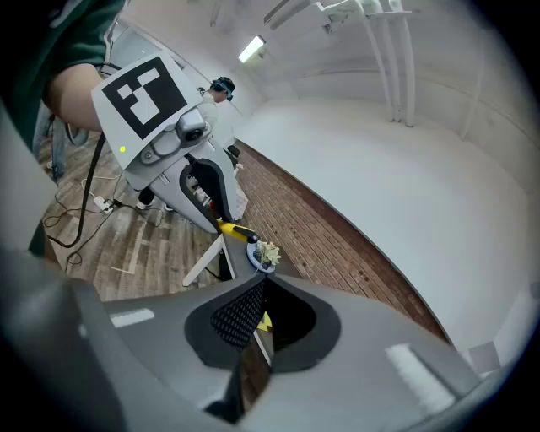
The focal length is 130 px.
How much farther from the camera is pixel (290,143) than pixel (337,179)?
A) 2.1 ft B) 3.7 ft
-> A)
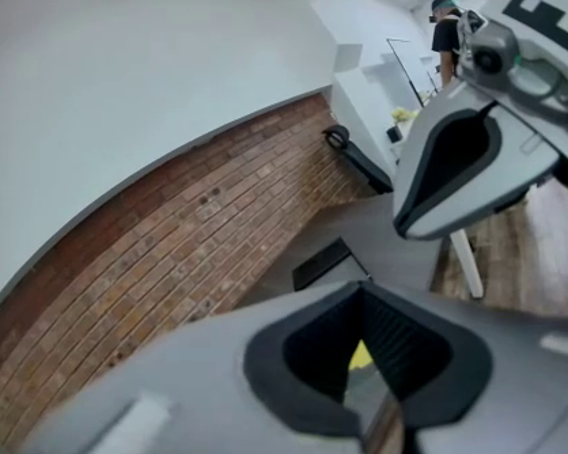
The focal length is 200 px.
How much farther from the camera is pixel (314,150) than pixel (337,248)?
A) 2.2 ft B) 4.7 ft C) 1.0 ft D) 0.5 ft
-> A)
